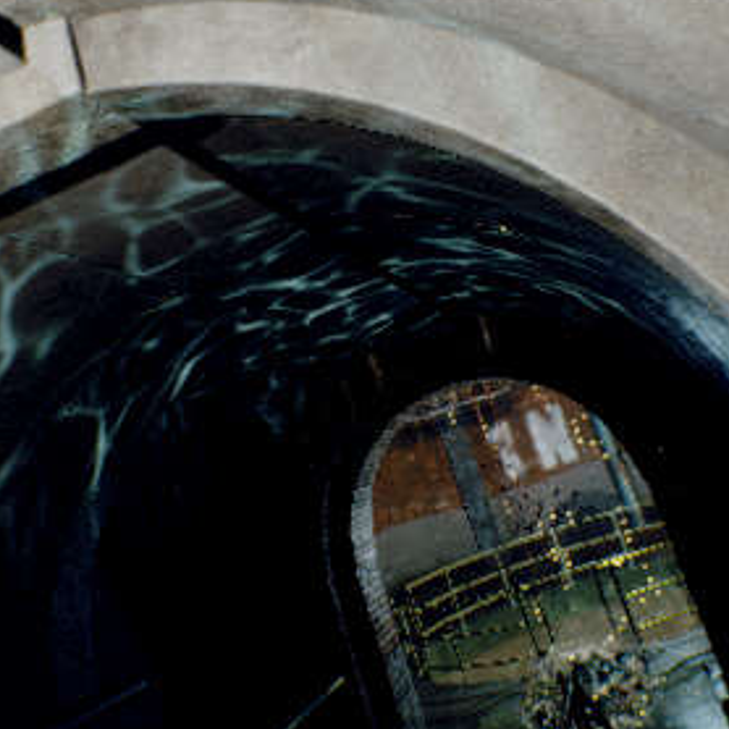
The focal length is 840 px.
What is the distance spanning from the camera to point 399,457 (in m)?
23.2

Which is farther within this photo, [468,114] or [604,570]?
[604,570]

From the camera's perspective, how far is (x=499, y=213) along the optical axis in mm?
4016

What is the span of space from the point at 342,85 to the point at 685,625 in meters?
19.6

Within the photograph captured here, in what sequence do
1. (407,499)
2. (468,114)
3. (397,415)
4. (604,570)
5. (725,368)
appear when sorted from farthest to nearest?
(407,499) > (604,570) > (397,415) > (725,368) > (468,114)

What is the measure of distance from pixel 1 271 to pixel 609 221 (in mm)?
2814

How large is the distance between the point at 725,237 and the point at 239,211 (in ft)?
8.13

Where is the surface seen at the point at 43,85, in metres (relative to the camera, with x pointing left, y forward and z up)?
(0.89, 2.24, 0.78)

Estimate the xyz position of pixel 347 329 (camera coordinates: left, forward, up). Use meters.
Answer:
(0.15, 7.21, 0.34)

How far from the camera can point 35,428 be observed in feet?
16.0

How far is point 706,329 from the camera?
146 inches

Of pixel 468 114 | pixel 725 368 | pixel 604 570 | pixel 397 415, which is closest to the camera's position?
pixel 468 114

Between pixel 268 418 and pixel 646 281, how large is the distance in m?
5.62

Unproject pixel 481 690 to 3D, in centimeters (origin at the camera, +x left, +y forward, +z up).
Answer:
(-171, 1288, -474)

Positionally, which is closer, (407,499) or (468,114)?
(468,114)

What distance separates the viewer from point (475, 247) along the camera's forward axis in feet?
17.2

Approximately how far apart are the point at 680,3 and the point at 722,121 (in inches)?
14.7

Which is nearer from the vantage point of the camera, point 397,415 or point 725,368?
point 725,368

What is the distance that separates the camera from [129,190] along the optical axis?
3229 mm

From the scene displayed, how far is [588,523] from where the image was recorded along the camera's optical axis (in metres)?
22.9

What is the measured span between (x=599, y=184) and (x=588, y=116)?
0.16 meters

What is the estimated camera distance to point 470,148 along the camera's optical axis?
2.05 meters

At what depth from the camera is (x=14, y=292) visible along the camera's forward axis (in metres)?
3.91
